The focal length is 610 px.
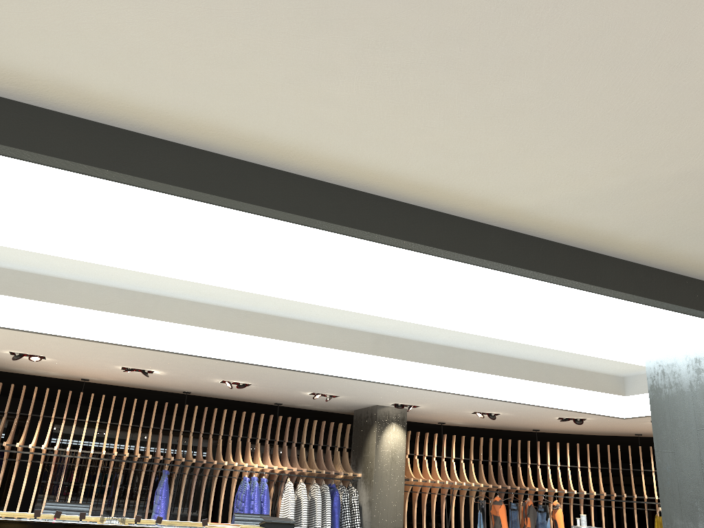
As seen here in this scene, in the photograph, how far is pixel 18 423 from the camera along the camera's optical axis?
1610 cm

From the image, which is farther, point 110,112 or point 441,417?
point 441,417

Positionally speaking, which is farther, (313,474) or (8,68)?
(313,474)

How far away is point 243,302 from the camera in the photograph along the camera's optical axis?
572 cm

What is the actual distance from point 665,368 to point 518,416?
6.59 metres

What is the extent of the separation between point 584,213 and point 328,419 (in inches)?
502

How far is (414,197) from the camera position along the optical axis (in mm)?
3500

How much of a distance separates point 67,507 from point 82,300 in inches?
119

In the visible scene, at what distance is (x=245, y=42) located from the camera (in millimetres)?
2378

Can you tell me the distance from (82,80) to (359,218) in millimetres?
1535

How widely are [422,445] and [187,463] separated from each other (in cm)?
1076

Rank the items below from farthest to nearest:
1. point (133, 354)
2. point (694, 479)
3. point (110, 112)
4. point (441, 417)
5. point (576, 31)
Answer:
point (441, 417) → point (133, 354) → point (694, 479) → point (110, 112) → point (576, 31)

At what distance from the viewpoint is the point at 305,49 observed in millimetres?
2392

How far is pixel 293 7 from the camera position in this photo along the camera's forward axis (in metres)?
2.19

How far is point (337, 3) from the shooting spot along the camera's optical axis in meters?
2.16

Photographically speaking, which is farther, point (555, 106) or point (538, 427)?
point (538, 427)

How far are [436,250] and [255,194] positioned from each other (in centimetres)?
111

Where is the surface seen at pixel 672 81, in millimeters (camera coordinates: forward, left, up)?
(2415, -1268, 682)

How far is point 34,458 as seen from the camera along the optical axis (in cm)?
1566

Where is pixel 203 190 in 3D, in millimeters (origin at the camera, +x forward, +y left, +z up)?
(3096, 756, 322)

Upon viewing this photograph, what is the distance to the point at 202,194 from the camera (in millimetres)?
3107

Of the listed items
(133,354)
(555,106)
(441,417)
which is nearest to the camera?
(555,106)

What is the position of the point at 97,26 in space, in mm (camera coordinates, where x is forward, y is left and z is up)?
(2353, 983, 877)
